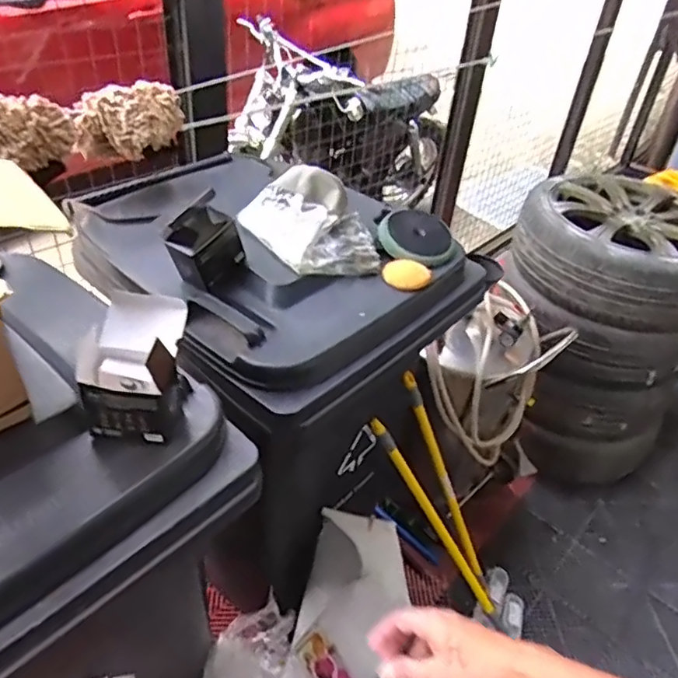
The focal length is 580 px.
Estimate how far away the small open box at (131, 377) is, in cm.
68.5
